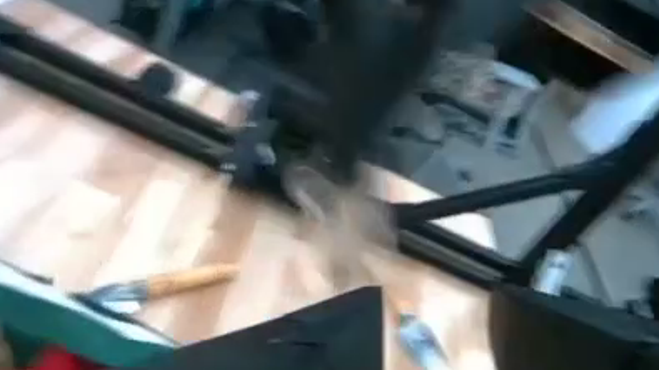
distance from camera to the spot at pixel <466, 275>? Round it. roughly 72 centimeters
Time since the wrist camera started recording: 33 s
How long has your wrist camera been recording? My wrist camera has been recording for 33 seconds.
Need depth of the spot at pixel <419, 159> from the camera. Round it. roughly 284 centimeters
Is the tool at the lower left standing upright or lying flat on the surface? Lying flat
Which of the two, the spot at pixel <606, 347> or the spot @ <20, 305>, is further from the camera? the spot @ <20, 305>
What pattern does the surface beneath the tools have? Light and darker wood strips
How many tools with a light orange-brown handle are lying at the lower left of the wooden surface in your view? One
